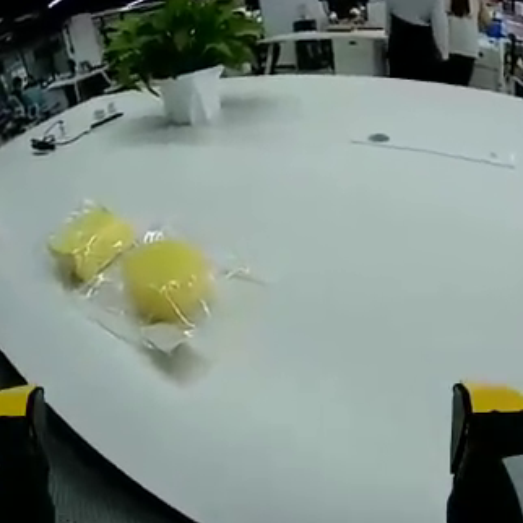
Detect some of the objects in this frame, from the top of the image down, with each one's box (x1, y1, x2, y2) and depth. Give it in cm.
white cabinet: [331, 37, 385, 76], 266.2 cm
black cable: [31, 112, 123, 154], 91.9 cm
yellow plastic-wrapped sponge: [49, 208, 135, 283], 36.0 cm
yellow plastic-wrapped sponge: [122, 239, 213, 325], 28.9 cm

